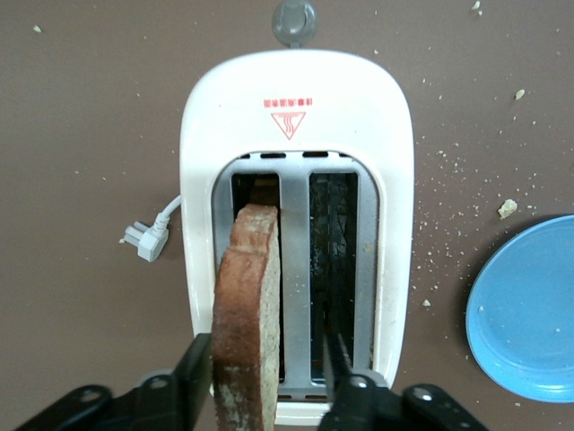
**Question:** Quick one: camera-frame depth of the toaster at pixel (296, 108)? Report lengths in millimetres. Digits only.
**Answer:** 170

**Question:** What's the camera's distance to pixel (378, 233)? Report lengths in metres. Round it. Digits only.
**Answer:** 0.18

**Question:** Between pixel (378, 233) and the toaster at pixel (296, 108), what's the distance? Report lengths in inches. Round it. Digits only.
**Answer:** 3

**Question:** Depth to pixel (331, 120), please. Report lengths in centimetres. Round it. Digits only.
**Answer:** 17

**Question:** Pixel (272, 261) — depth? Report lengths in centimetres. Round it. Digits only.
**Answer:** 16

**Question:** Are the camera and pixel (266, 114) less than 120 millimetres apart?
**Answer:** no

